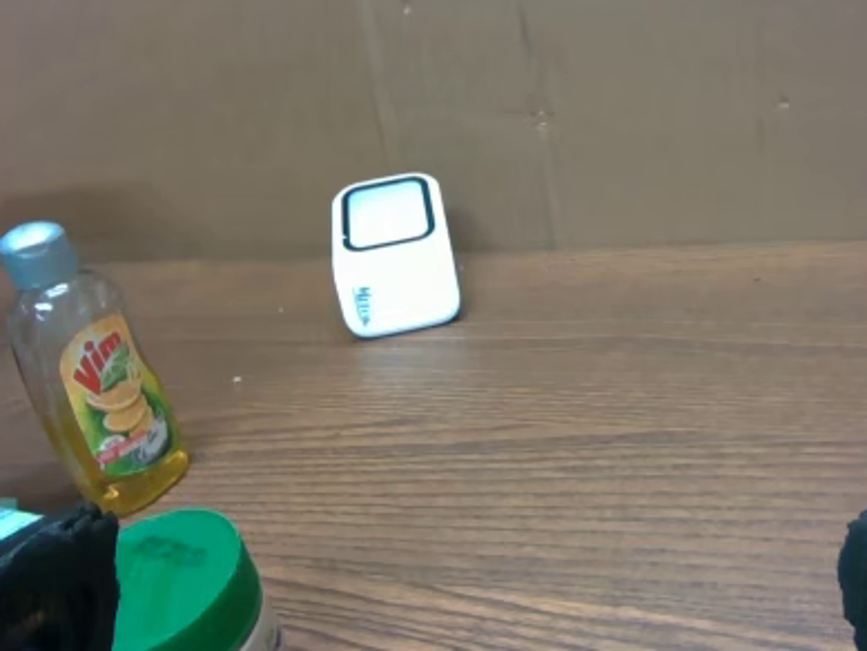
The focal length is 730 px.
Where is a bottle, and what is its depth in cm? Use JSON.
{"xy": [90, 380], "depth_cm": 37.9}
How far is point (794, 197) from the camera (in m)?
0.573
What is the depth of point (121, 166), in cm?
77.7
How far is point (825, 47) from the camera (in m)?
0.520
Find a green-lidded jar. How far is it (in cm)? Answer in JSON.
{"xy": [199, 636], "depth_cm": 22.6}
